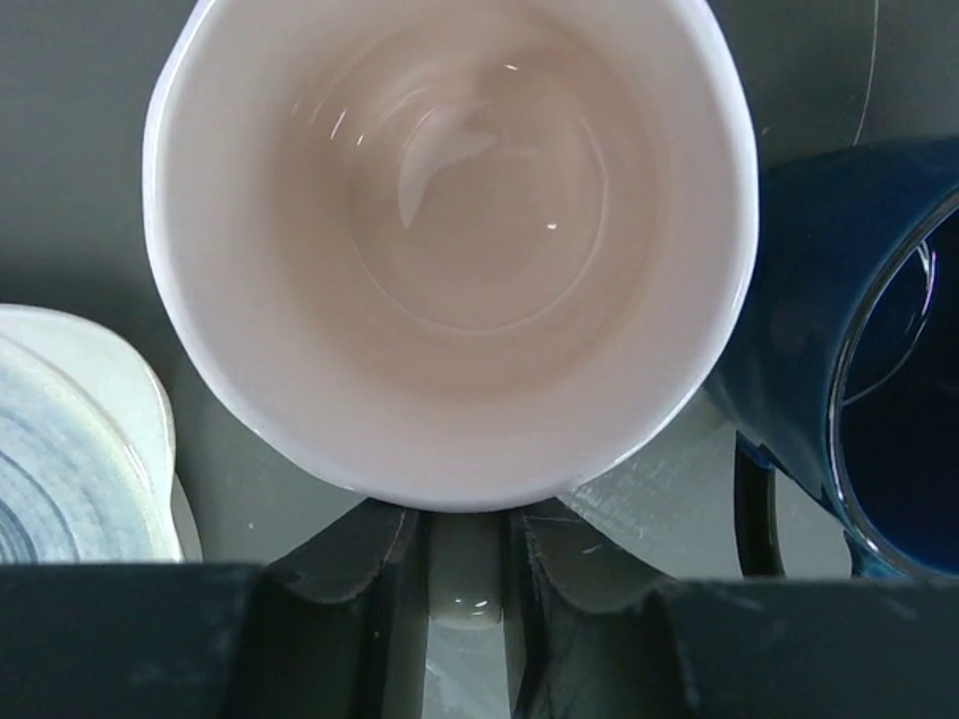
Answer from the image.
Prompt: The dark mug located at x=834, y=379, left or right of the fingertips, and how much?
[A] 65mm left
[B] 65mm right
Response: B

